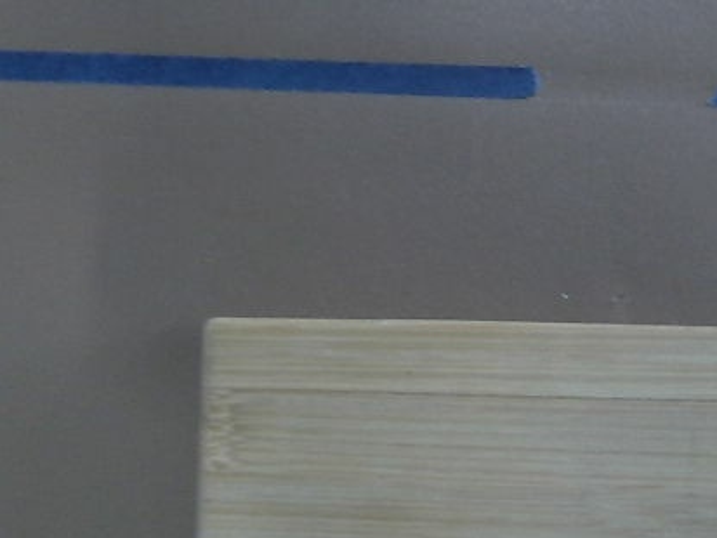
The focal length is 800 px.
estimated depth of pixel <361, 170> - 24.6 centimetres
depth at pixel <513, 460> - 21.9 centimetres
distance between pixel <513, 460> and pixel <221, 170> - 12.2 centimetres
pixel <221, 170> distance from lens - 25.0 centimetres
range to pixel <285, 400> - 22.6 centimetres
